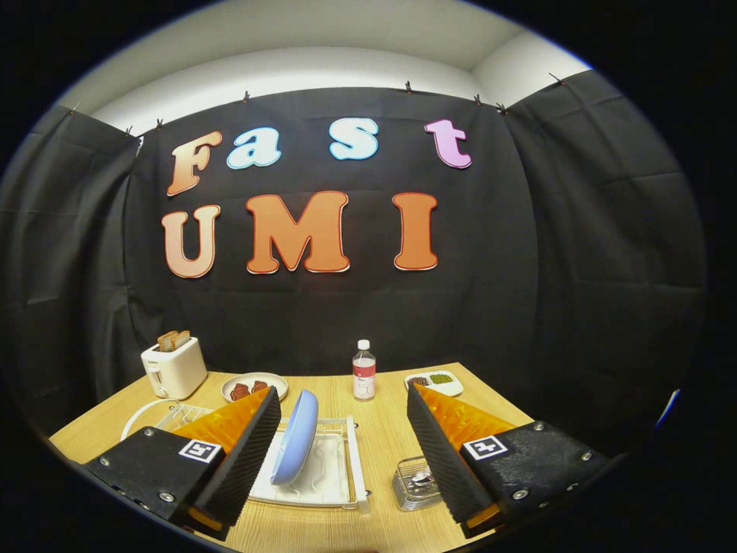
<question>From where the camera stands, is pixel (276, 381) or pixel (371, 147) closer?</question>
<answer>Pixel (276, 381)</answer>
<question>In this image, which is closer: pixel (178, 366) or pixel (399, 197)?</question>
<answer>Pixel (178, 366)</answer>
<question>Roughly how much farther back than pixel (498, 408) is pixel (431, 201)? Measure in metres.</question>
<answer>Roughly 0.333m</answer>
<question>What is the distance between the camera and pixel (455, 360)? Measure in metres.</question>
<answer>Roughly 0.820m</answer>
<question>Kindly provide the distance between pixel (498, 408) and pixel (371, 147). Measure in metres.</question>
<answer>Roughly 0.958m</answer>
